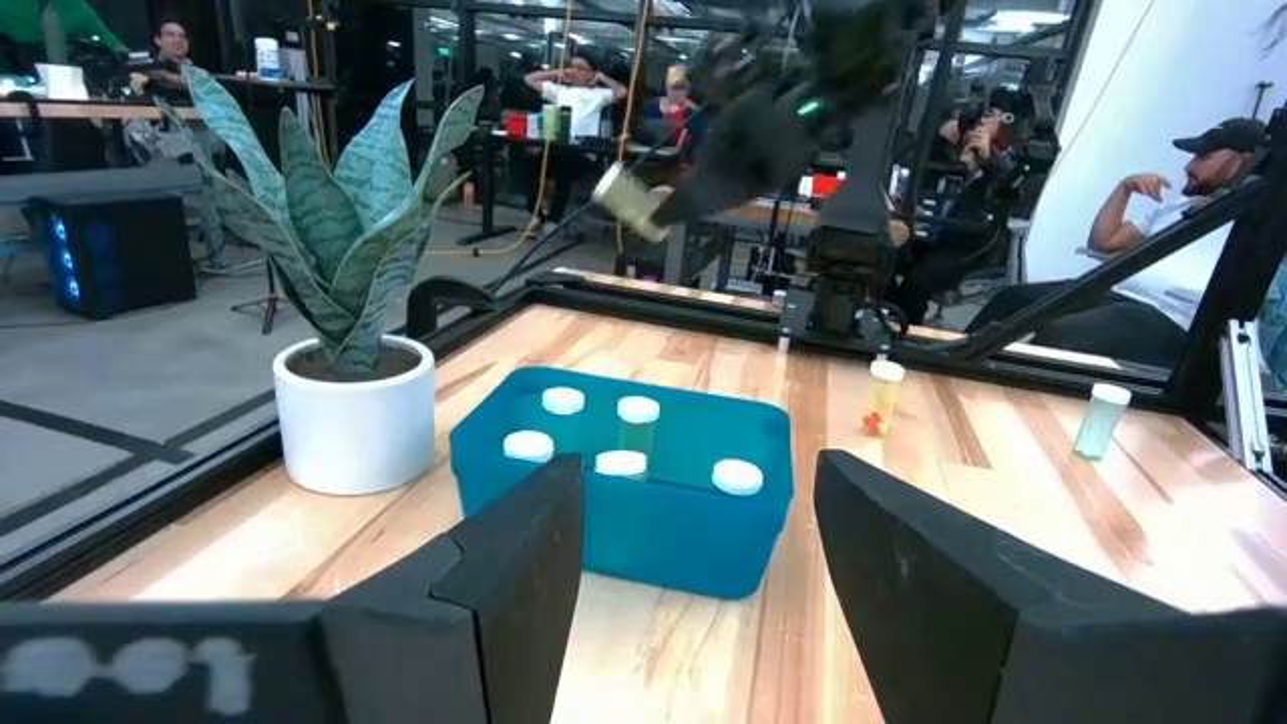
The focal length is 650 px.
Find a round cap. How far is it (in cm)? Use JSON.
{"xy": [734, 475], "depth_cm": 35.5}
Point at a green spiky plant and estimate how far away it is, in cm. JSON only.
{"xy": [342, 224], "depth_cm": 37.6}
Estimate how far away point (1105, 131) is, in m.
3.54
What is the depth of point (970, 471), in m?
0.52
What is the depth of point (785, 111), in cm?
43.2
